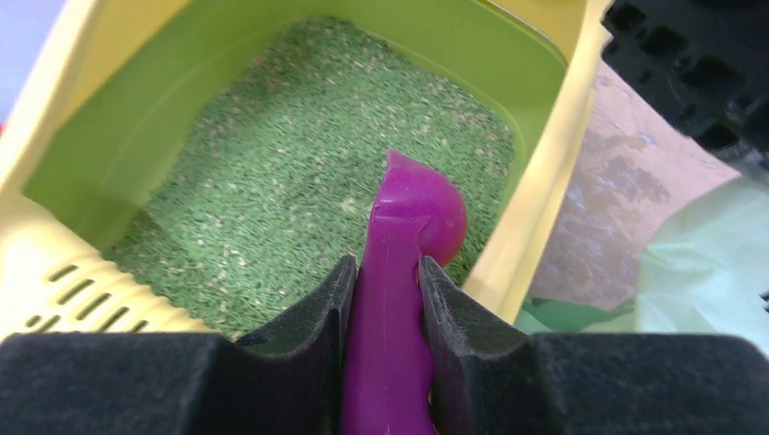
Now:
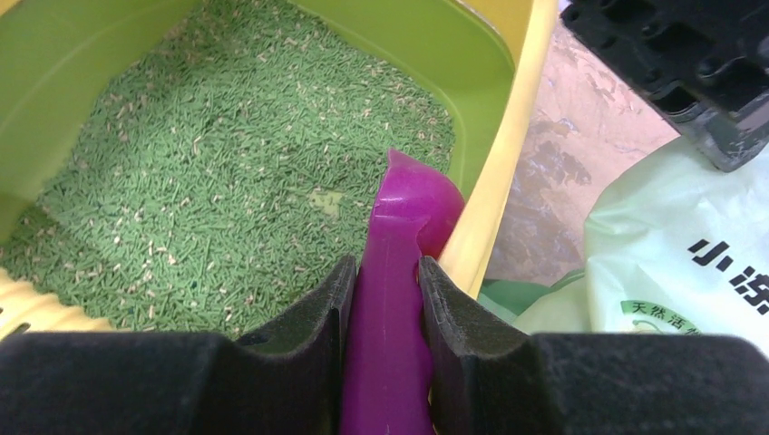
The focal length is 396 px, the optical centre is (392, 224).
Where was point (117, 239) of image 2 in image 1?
[201, 242]
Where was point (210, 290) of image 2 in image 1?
[272, 291]
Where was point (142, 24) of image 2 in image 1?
[232, 56]
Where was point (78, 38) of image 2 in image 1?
[181, 73]
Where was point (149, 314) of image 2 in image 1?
[221, 308]
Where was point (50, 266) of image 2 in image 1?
[150, 262]
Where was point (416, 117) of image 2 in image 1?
[475, 133]
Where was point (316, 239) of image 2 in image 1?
hidden
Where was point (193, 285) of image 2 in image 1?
[258, 285]
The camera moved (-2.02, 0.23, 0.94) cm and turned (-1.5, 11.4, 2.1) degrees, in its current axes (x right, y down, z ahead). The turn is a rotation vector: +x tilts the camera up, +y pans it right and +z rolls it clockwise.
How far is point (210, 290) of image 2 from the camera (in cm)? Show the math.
In image 1: (272, 291)
Lens distortion: small
Without the rotation = (272, 291) rotated by (1.5, -11.4, -2.1) degrees = (183, 292)
Disparity in x = 183 - 210 = -27 px
Pixels from centre = 183 - 392 = -209 px
Depth = (focal length * move right - pixels from centre * move ahead) / disparity = (396 * (-2.02) - (-209) * 0.94) / (-27) = (-799.92 - (-196.46)) / (-27) = -603.46 / (-27) = 22.4 cm
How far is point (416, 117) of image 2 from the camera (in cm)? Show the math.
In image 1: (475, 133)
Lens distortion: small
Without the rotation = (475, 133) rotated by (1.5, -11.4, -2.1) degrees = (392, 122)
Disparity in x = 392 - 416 = -24 px
Pixels from centre = 392 - 392 = 0 px
Depth = (focal length * move right - pixels from centre * move ahead) / disparity = (396 * (-2.02) - 0 * 0.94) / (-24) = (-799.92 - 0) / (-24) = -799.92 / (-24) = 33.3 cm
